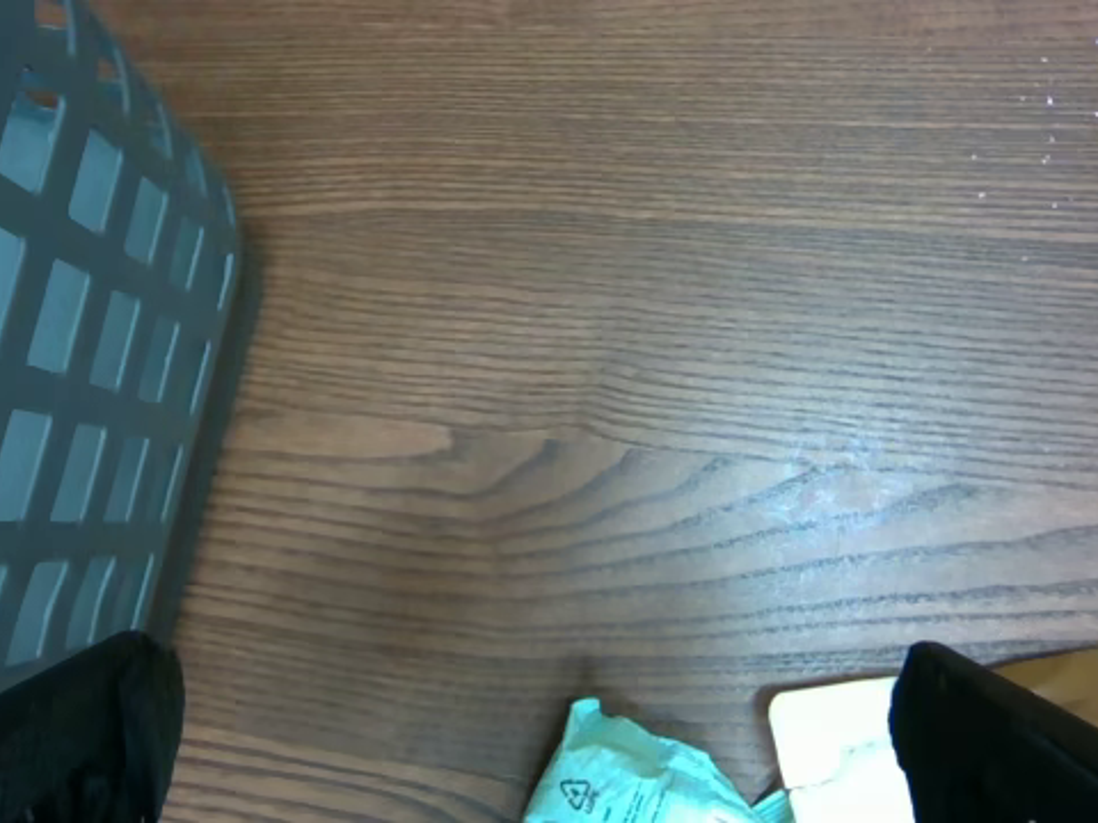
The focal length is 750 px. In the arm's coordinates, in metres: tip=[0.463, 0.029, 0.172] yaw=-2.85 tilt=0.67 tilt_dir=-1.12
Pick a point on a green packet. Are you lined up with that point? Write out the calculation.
Green packet: at (627, 776)
Spot straight below the gripper: (585, 605)
Offset right in the image ≈ 0.014 m
Offset up in the image ≈ -0.051 m
Image right, in the arm's axes = (cos(yaw), sin(yaw)) = (cos(-2.85), sin(-2.85)) = (-0.958, -0.287)
Image up, in the arm's axes = (-sin(yaw), cos(yaw)) = (0.287, -0.958)
Move = offset right × image right + offset up × image up = 0.014 × (-0.958, -0.287) + (-0.051) × (0.287, -0.958) = (-0.028, 0.045) m
New position = tip + move = (0.463, 0.029) + (-0.028, 0.045) = (0.435, 0.074) m
Length of the move = √((-0.028)² + 0.045²) = 0.053 m
Lined up (within 0.02 m)? 0.053 ≥ 0.02, so no
